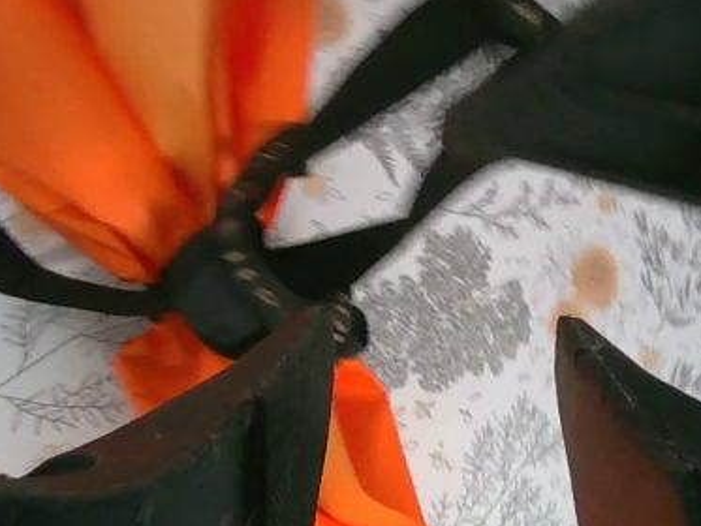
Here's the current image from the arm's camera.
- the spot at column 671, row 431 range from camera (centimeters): 8.2
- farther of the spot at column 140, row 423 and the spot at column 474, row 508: spot at column 474, row 508
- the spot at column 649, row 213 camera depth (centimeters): 49.3
